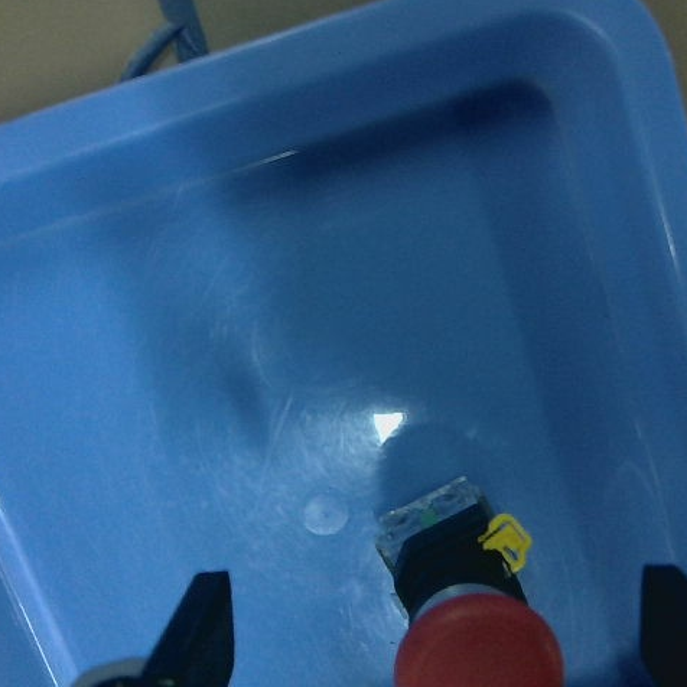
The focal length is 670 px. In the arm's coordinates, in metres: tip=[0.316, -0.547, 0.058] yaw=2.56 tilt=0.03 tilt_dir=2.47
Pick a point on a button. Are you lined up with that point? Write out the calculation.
Button: pixel (469, 602)
Spot straight below the gripper: (431, 583)
Gap right in the image ≈ 0.008 m
Gap up in the image ≈ 0.001 m
Image right, in the arm's axes = (cos(yaw), sin(yaw)) = (cos(2.56), sin(2.56)) = (-0.836, 0.549)
Image up, in the arm's axes = (-sin(yaw), cos(yaw)) = (-0.549, -0.836)
Move = gap right × image right + gap up × image up = 0.008 × (-0.836, 0.549) + 0.001 × (-0.549, -0.836) = (-0.007, 0.004) m
New position = tip + move = (0.316, -0.547) + (-0.007, 0.004) = (0.309, -0.543) m
Length of the move = √((-0.007)² + 0.004²) = 0.008 m
Lined up (within 0.02 m)? 0.008 < 0.02, so yes
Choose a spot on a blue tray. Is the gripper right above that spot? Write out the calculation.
Blue tray: pixel (204, 283)
Spot straight below the gripper: (431, 583)
Gap right in the image ≈ -0.063 m
Gap up in the image ≈ 0.071 m
Image right, in the arm's axes = (cos(yaw), sin(yaw)) = (cos(2.56), sin(2.56)) = (-0.836, 0.549)
Image up, in the arm's axes = (-sin(yaw), cos(yaw)) = (-0.549, -0.836)
Move = gap right × image right + gap up × image up = -0.063 × (-0.836, 0.549) + 0.071 × (-0.549, -0.836) = (0.014, -0.094) m
New position = tip + move = (0.316, -0.547) + (0.014, -0.094) = (0.330, -0.641) m
Length of the move = √(0.014² + (-0.094)²) = 0.095 m
Lined up (within 0.02 m)? 0.095 ≥ 0.02, so no
